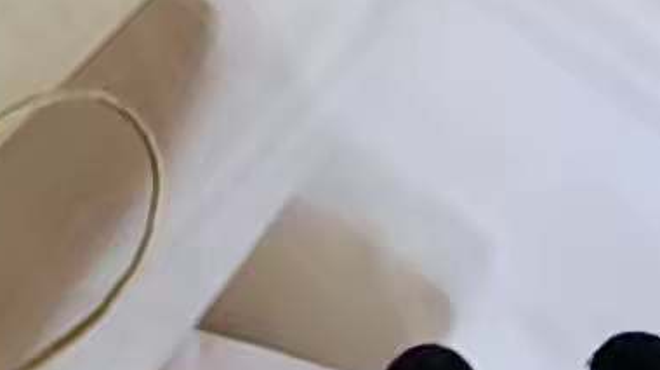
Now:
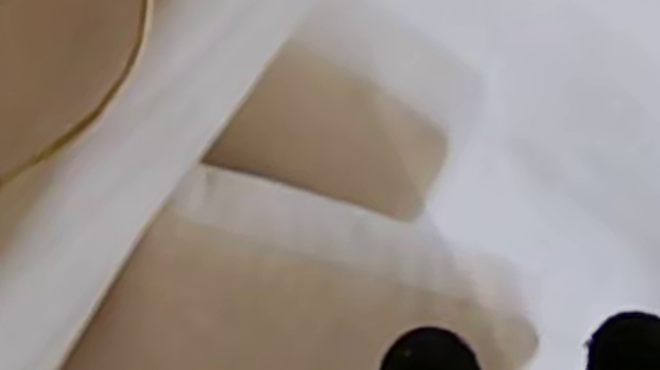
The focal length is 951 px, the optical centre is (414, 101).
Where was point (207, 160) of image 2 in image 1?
[204, 325]
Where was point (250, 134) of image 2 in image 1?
[252, 299]
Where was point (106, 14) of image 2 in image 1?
[104, 169]
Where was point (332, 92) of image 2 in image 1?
[333, 252]
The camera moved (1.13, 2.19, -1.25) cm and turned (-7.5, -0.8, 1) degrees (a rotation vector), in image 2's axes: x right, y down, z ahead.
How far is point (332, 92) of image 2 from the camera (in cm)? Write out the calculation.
Match in image 1: (333, 252)
Lens distortion: small
Corrected for the turn = (333, 252) rotated by (7.5, 0.8, -1) degrees = (349, 127)
Disparity in y = 127 - 92 = 35 px
Pixels from centre = 127 - 101 = 26 px
Depth = (focal length · move down - pixels from centre · move ahead) / disparity = (951 · 2.19 - 26 · (-1.25)) / 35 = (2082.69 - (-32.5)) / 35 = 2115.19 / 35 = 60.4 cm
